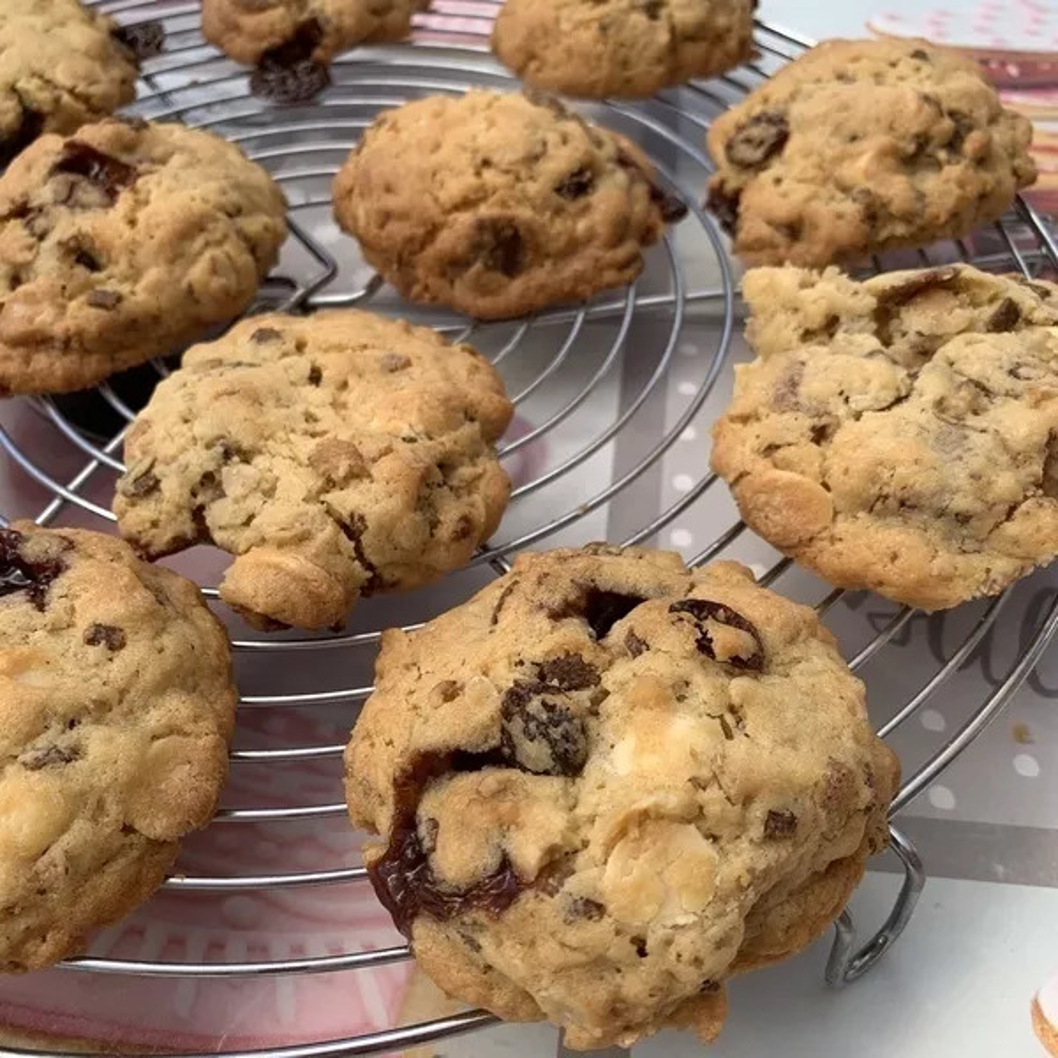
Q: 100 millimetres — is the cookie at (616, 789) closer than that to the camera? Yes or no?
A: No.
Q: Where along the depth axis is point (260, 455), counting from the camera? Use a full sentence.
A: The distance between the lens and point (260, 455) is 280 millimetres.
Q: How much is the distance from point (852, 635) to the cookie at (616, 789)? Use a full sentence.
A: A string stretched from point (852, 635) to the cookie at (616, 789) would measure 85 millimetres.
Q: From this vantage point, how far off is point (27, 732)? Use a full sentence.
A: The camera sees point (27, 732) at a depth of 240 millimetres.
Q: Checking: how far is point (852, 635) from my camera right now? Use a full sentence.
A: Looking through the camera, point (852, 635) is about 298 millimetres away.
